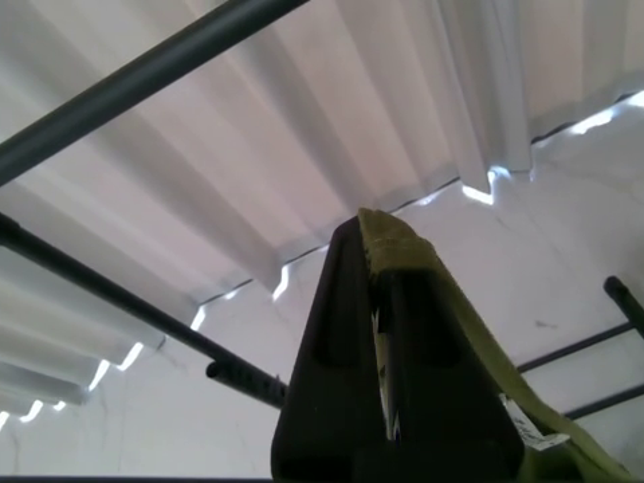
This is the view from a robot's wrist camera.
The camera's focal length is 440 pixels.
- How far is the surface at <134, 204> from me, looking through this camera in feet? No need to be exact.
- 4 ft.
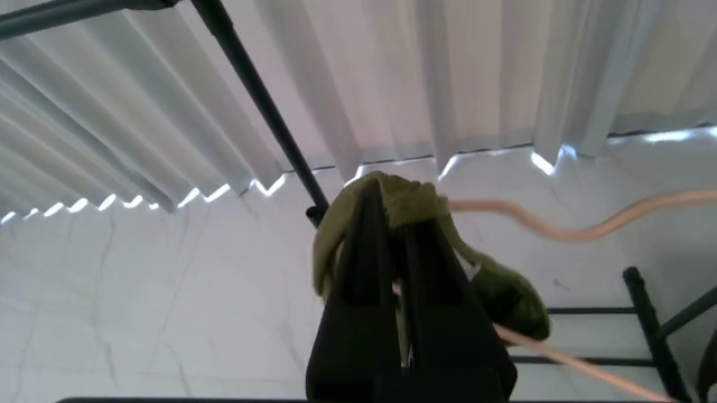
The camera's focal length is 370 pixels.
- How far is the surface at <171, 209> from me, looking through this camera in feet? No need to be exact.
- 6 ft.
